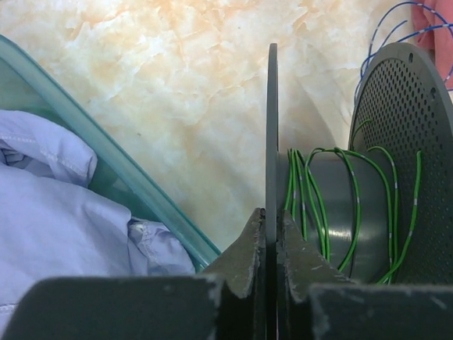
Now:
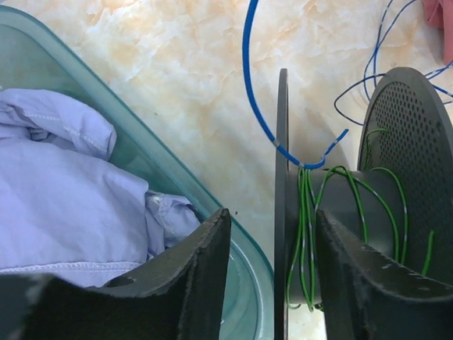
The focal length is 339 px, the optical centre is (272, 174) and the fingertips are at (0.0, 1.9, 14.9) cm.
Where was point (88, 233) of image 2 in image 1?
[66, 268]
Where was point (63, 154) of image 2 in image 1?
[39, 182]
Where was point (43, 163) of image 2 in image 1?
[17, 193]
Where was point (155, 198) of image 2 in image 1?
[139, 226]
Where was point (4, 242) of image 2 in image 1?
out of view
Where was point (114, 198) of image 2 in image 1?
[94, 230]
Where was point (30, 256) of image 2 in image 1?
[2, 295]
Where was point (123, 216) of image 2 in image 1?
[104, 250]
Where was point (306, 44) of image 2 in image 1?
[295, 63]
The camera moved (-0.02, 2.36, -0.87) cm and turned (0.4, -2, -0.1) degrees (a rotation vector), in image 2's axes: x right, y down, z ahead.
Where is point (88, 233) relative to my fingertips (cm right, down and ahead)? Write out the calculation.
Same point in image 1: (66, 268)
Lens distortion: small
Without the rotation = (66, 268) rotated by (-0.4, 2, 0.1) degrees = (81, 268)
Parallax in y = 268 − 233 = 35 px
Pixels from centre = 268 − 174 = 94 px
Depth = (focal length × move down − pixels from centre × move ahead) ÷ parallax = (339 × 2.36 − 94 × (-0.87)) ÷ 35 = (800.04 − (-81.78)) ÷ 35 = 881.82 ÷ 35 = 25.2 cm
Right of the camera = (x − centre x) × depth ÷ focal length = (88 − 272) × 25.2 ÷ 339 = -13.7 cm
Down from the camera = (y − centre y) × depth ÷ focal length = (233 − 174) × 25.2 ÷ 339 = 4.4 cm
From the fingertips = (right, down, depth) − fingertips = (-13.7, 4.4, 25.2) − (0.0, 1.9, 14.9) = (-13.7, 2.5, 10.3) cm
If I closed now, would that point be between the fingertips? no
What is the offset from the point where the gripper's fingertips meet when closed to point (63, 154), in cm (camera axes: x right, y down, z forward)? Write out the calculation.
Same point in image 1: (39, 182)
Lens distortion: small
Without the rotation = (39, 182) rotated by (-0.4, 2, 0.1) degrees = (56, 184)
Parallax in y = 184 − 154 = 30 px
Pixels from centre = 184 − 174 = 10 px
Depth = (focal length × move down − pixels from centre × move ahead) ÷ parallax = (339 × 2.36 − 10 × (-0.87)) ÷ 30 = (800.04 − (-8.7)) ÷ 30 = 808.74 ÷ 30 = 27.0 cm
Right of the camera ≈ -16.9 cm
Down from the camera ≈ -1.6 cm
From the fingertips = (right, down, depth) − fingertips = (-16.9, -1.6, 27.0) − (0.0, 1.9, 14.9) = (-16.9, -3.5, 12.1) cm
If I closed now, would that point be between the fingertips? no
